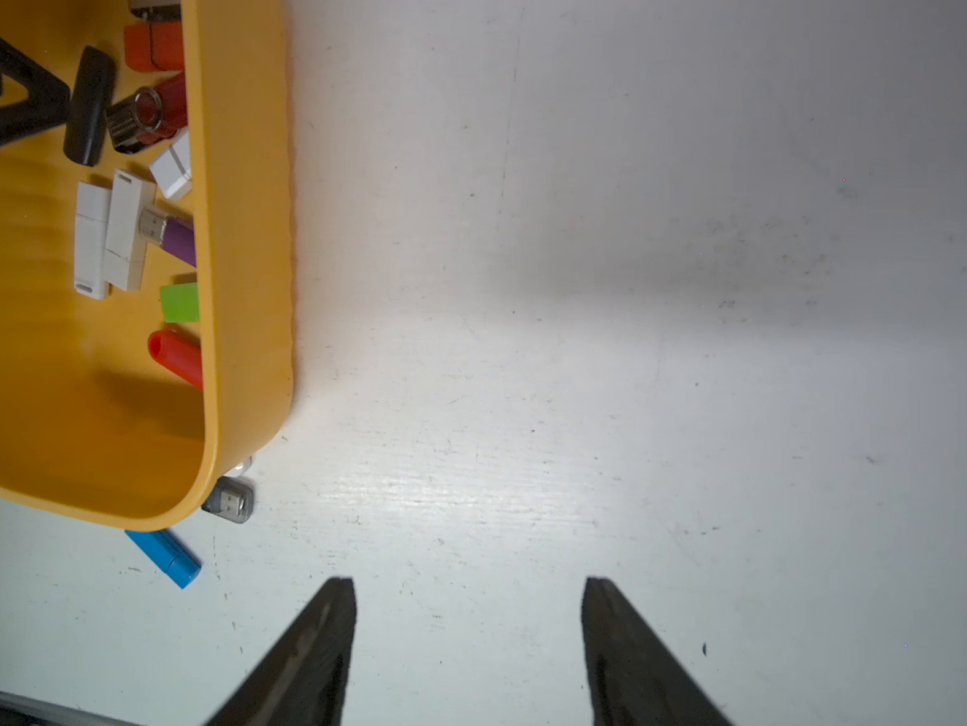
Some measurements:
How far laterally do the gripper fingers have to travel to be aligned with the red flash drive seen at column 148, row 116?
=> Left by 14.8 cm.
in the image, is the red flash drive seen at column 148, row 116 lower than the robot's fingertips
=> No.
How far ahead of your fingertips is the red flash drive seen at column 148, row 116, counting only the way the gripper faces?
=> 16.0 cm.
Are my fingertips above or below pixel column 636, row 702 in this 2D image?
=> Above.
